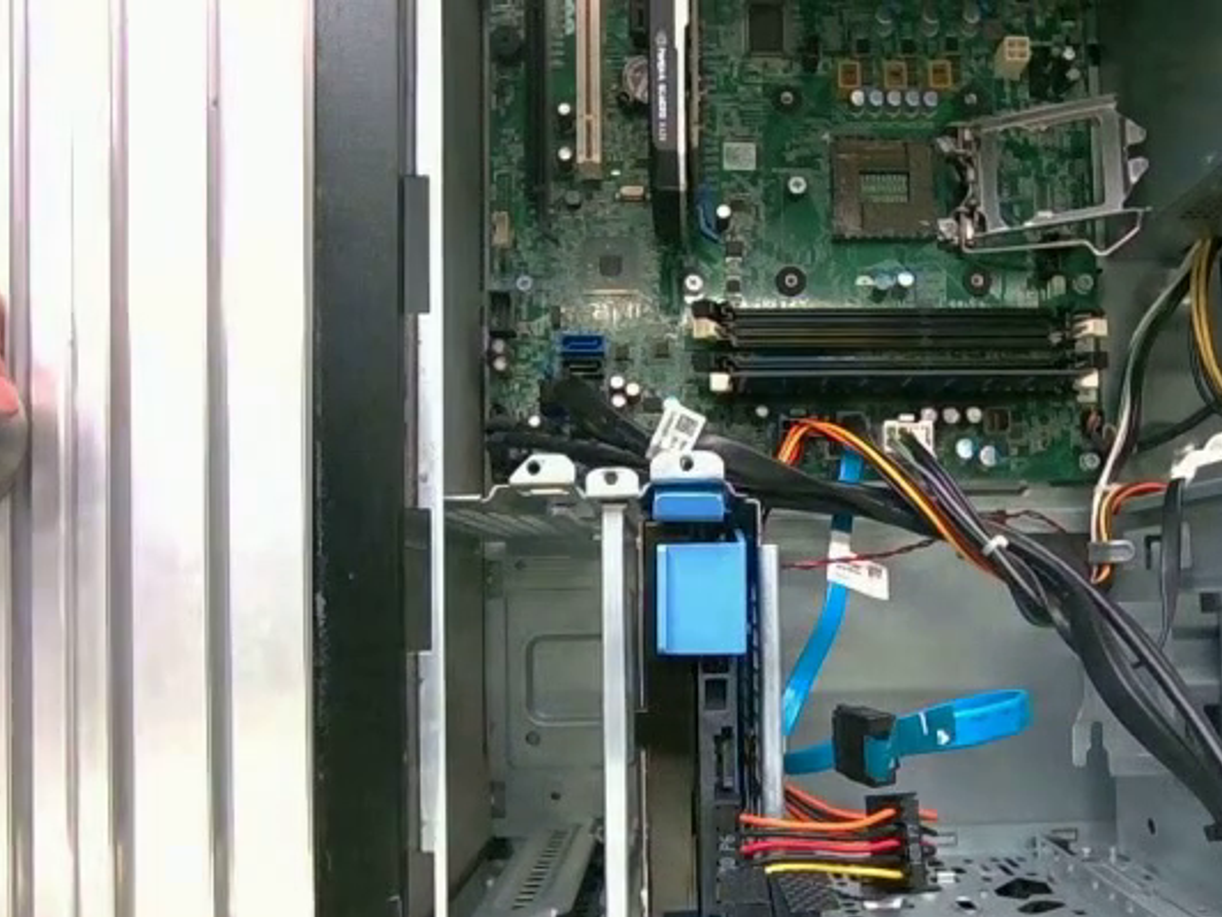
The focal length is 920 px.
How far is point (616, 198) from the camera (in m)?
0.36
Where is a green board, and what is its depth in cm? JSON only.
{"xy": [582, 265], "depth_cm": 35.9}
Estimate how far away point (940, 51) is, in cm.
36.7
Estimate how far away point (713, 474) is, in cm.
21.5
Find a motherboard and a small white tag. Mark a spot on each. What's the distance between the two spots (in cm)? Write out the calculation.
Motherboard: at (754, 196), depth ≈ 36.3 cm
Small white tag: at (678, 430), depth ≈ 28.6 cm
Gap in the image plane ≈ 10.8 cm
Depth gap = 36.3 − 28.6 = 7.7 cm
Straight-line distance = √(gap in the image plane² + depth gap²) = √(10.8² + 7.7²) = 13.3 cm
